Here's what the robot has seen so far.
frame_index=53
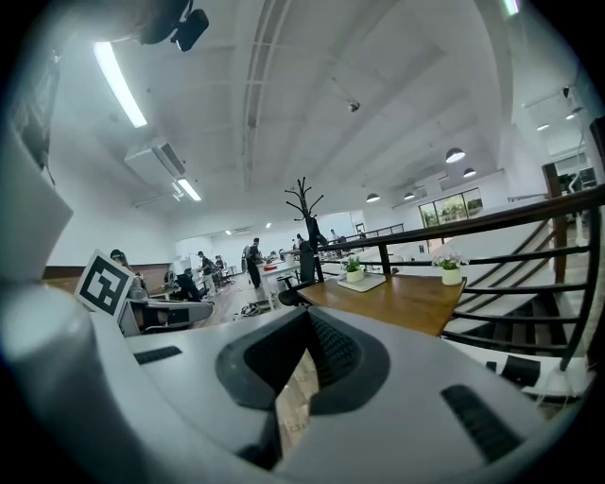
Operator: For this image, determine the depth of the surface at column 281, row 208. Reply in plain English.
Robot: 4.99 meters, roughly.
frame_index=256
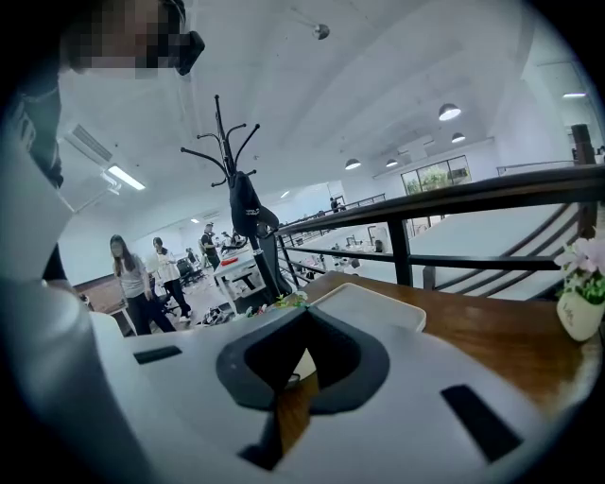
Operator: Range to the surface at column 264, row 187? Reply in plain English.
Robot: It's roughly 4.07 meters from the lens.
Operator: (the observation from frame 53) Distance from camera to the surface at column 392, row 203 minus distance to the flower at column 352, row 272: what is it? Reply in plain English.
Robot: It's 4.62 meters farther away.
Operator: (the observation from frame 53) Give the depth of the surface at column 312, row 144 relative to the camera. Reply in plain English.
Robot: Depth: 3.32 meters.
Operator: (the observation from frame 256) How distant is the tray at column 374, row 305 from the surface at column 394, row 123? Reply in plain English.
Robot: Somewhere around 5.75 meters.
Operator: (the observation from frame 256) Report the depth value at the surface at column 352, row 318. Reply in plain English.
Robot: 0.36 meters from the camera.
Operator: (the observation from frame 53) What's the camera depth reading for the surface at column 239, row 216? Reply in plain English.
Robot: Looks like 4.61 meters.
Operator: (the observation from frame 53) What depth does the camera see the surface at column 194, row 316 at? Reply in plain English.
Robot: Around 0.16 meters.
